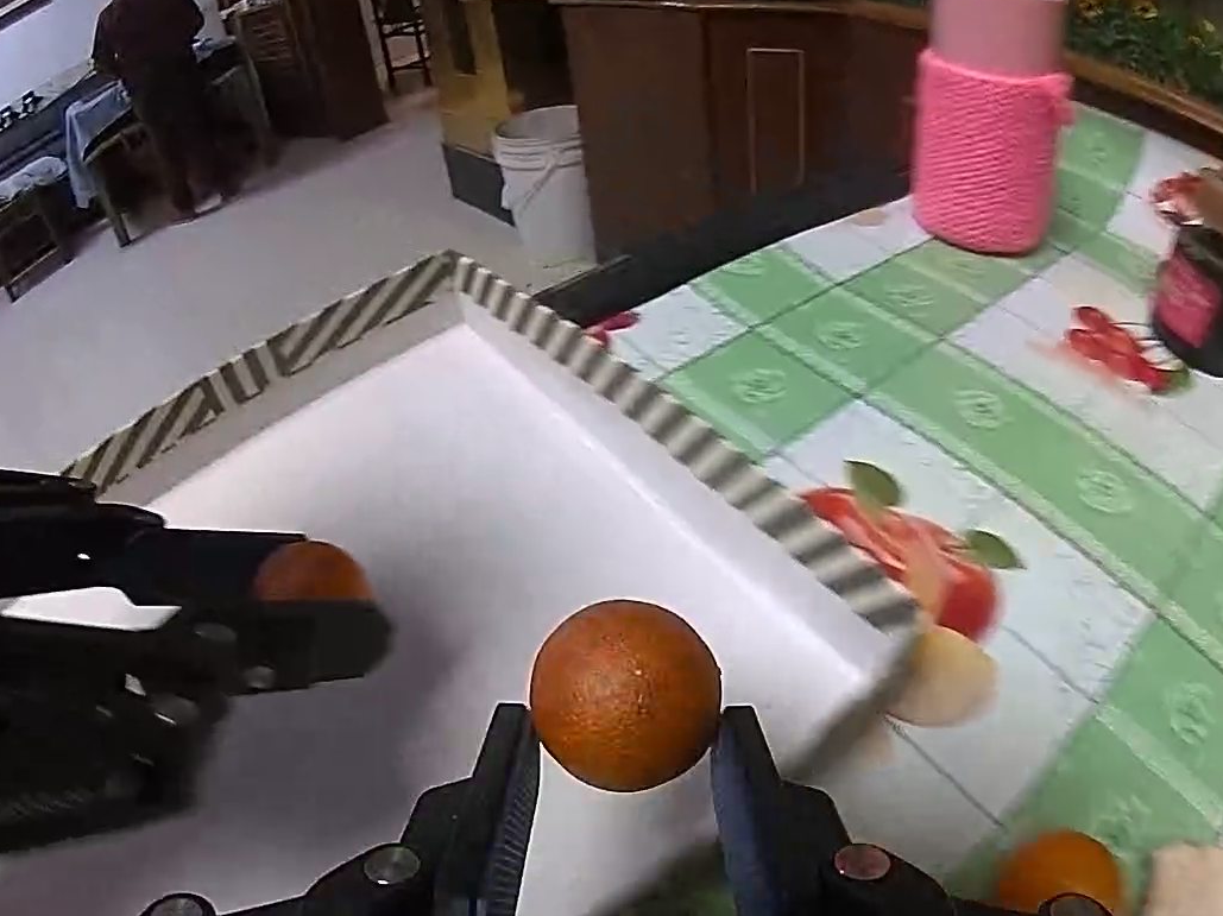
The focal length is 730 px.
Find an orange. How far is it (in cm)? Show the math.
Location: (623, 694)
Edge pixels: (529, 695), (719, 695)
Apparent size = 719 - 529 = 190 px
True size ≈ 3.1 cm
Distance = focal length · true size / apparent size = 730 · 3.1 / 190 = 11.9 cm
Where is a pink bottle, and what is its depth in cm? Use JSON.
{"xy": [993, 88], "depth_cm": 26.2}
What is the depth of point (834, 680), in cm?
18.7
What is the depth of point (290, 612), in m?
0.142
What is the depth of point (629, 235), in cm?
163.0
